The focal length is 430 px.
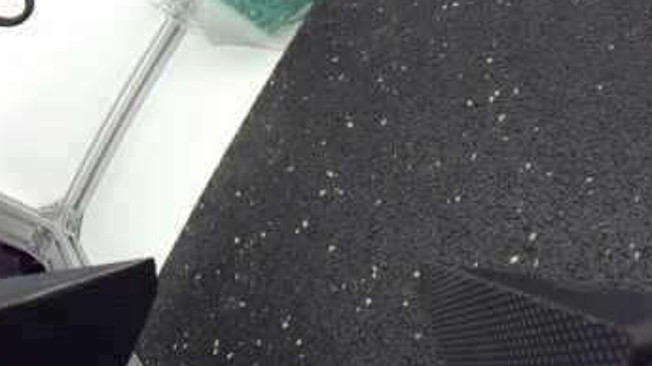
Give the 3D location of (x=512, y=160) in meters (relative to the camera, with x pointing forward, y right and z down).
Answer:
(0.294, 0.137, -0.015)

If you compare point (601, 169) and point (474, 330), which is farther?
point (601, 169)

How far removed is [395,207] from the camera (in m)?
0.339

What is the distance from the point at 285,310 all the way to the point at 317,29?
0.322 metres

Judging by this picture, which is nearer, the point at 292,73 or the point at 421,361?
the point at 421,361

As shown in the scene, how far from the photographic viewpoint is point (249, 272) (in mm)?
401

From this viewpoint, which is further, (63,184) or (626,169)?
(63,184)

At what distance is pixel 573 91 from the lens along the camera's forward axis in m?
0.281

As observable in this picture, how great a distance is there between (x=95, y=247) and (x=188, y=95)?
29.9cm

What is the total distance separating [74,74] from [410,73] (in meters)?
0.621

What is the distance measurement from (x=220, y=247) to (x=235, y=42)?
0.317m

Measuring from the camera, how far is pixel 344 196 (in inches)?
14.69

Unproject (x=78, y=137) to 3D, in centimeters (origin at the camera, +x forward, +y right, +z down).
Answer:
(72.0, -46.8, -8.2)

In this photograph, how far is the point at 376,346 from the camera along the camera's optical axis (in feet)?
0.983

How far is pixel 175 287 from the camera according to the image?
1.494ft

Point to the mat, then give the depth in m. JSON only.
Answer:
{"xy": [558, 107], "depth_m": 0.285}

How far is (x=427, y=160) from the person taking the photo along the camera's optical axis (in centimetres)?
33.8

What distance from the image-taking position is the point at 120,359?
8.1cm
